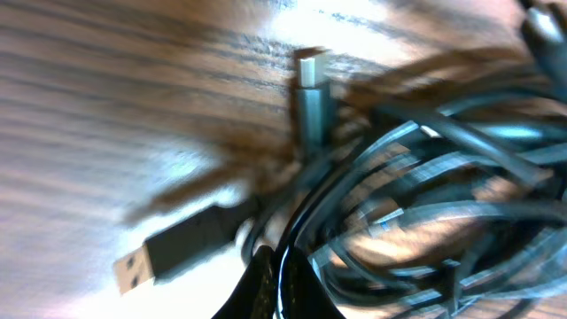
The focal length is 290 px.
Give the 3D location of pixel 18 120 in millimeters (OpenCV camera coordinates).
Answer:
(-65, -10, 69)

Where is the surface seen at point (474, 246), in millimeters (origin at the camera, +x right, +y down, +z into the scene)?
(71, 32, 107)

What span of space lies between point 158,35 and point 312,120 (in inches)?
1.70

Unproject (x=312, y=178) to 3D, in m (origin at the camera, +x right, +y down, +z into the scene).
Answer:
(0.008, 0.006, 0.088)

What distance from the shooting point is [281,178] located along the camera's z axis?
3.66 inches

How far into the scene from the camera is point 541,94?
3.26 inches

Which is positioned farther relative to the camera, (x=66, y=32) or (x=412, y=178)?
(x=412, y=178)

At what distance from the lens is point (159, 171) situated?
0.083 metres

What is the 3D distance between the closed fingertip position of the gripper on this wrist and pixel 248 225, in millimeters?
16

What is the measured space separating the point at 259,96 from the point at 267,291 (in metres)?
0.049

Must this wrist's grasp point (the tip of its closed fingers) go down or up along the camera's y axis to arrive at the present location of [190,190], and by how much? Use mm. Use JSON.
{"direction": "up", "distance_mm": 24}

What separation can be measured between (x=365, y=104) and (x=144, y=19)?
0.060 metres

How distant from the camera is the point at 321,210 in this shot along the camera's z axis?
86 mm

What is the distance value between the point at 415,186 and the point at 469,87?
3.3 centimetres

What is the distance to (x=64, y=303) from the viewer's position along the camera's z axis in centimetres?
10.8

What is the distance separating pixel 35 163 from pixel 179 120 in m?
0.040

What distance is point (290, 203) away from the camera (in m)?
0.092

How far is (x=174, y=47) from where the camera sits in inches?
2.60

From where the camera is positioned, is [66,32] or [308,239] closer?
[66,32]

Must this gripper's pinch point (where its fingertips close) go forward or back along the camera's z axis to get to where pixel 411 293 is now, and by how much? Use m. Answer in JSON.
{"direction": "forward", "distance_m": 0.018}

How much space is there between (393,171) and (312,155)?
0.024 meters

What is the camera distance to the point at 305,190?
0.089 meters

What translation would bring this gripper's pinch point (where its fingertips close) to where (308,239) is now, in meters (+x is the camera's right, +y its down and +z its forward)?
(0.009, -0.008, -0.003)

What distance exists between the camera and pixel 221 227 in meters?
0.093
